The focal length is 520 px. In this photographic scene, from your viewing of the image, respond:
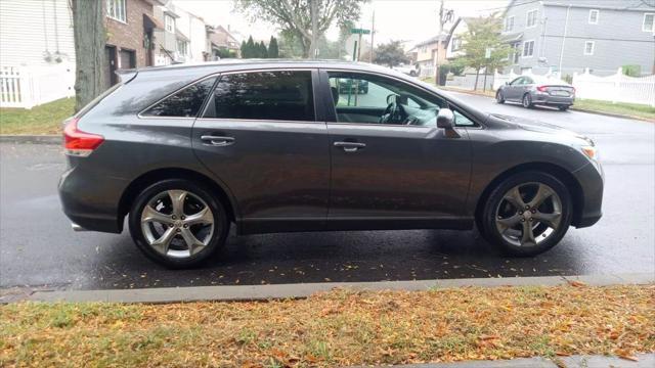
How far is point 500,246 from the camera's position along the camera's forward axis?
4656 millimetres

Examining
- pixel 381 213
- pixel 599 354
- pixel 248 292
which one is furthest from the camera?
pixel 381 213

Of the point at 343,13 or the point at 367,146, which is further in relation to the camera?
the point at 343,13

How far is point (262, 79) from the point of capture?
436cm

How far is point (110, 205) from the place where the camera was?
4211 mm

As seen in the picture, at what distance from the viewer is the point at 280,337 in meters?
2.89

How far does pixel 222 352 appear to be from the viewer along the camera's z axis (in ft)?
9.00

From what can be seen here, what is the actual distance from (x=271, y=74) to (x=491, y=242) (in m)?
2.46

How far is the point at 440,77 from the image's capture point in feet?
159

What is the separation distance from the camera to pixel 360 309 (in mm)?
3326

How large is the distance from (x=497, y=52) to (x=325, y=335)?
39.1 meters

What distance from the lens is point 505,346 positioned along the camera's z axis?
9.33ft

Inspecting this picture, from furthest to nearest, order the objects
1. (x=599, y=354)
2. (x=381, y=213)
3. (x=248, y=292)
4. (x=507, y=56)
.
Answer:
(x=507, y=56) > (x=381, y=213) > (x=248, y=292) > (x=599, y=354)

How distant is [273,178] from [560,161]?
2.50 m

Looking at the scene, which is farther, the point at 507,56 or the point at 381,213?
the point at 507,56

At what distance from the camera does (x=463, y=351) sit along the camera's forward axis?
9.20ft

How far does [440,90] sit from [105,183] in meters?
2.91

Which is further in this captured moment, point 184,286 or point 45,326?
point 184,286

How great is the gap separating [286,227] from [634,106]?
81.8 ft

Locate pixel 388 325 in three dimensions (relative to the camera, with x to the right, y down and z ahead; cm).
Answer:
(36, 83, 303)

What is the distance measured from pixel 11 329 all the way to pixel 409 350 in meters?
2.23

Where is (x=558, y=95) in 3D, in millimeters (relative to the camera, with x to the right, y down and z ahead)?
(9804, -3761, 22031)

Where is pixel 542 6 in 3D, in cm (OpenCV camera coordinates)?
(1728, -1424, 4159)
